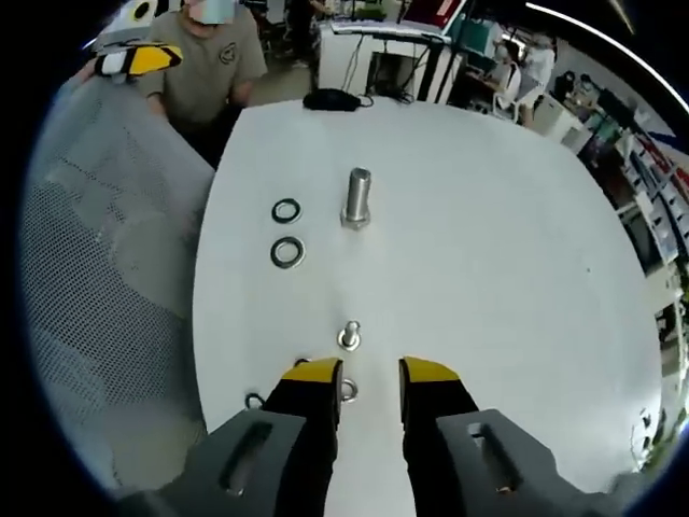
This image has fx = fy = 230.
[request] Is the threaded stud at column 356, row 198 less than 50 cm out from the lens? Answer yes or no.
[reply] yes
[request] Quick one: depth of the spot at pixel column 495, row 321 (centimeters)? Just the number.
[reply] 21.1
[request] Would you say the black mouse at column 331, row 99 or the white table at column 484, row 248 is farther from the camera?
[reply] black mouse
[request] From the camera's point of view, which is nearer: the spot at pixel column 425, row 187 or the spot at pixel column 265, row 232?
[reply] spot at pixel column 265, row 232
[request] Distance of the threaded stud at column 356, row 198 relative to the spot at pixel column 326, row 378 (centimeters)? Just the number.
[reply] 16.4
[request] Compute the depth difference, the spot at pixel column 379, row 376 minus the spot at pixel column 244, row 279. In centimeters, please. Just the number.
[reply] -2.7
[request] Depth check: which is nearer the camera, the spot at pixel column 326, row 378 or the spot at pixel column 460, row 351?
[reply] spot at pixel column 326, row 378
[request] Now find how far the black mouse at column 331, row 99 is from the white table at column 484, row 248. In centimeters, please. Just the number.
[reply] 37.1
